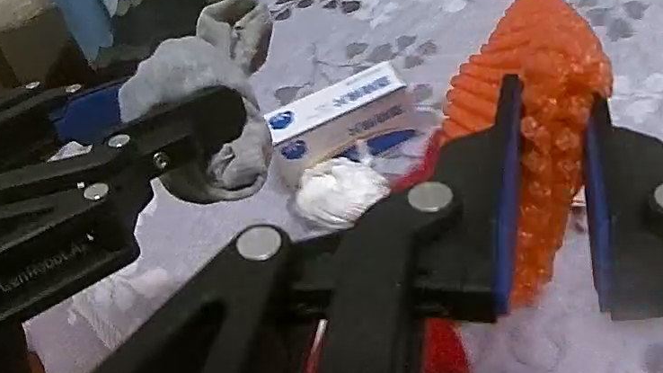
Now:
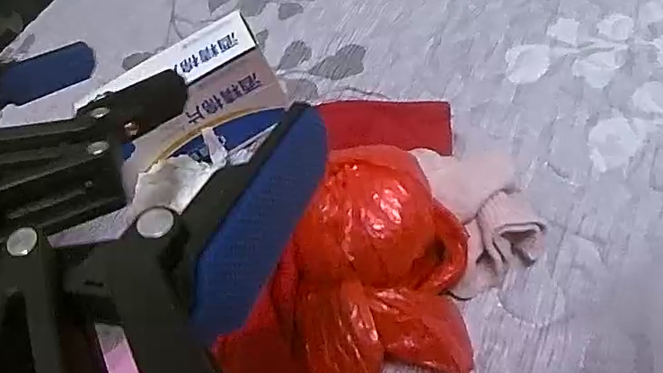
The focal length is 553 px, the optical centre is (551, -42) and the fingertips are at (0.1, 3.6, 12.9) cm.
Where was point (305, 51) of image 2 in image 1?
[428, 92]
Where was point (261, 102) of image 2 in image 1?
[400, 124]
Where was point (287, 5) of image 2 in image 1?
[412, 58]
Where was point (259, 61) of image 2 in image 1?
[404, 96]
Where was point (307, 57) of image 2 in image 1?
[429, 95]
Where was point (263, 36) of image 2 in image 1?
[404, 79]
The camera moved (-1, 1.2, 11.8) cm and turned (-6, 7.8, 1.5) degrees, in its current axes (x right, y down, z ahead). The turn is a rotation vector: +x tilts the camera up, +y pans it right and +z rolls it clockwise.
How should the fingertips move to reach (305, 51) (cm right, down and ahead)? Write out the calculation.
Same point in image 1: (428, 92)
Lens distortion: too large to triangulate
Estimated depth ≈ 28.4 cm
Right of the camera ≈ -13.7 cm
Down from the camera ≈ 5.2 cm
From the fingertips = (right, down, depth) − fingertips = (-13.7, 5.2, 28.4) − (0.1, 3.6, 12.9) = (-13.8, 1.6, 15.5) cm
Between the fingers? no
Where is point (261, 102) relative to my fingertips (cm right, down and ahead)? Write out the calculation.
Same point in image 1: (400, 124)
Lens distortion: too large to triangulate
Estimated depth ≈ 22.6 cm
Right of the camera ≈ -13.5 cm
Down from the camera ≈ 6.7 cm
From the fingertips = (right, down, depth) − fingertips = (-13.5, 6.7, 22.6) − (0.1, 3.6, 12.9) = (-13.6, 3.1, 9.7) cm
Between the fingers? no
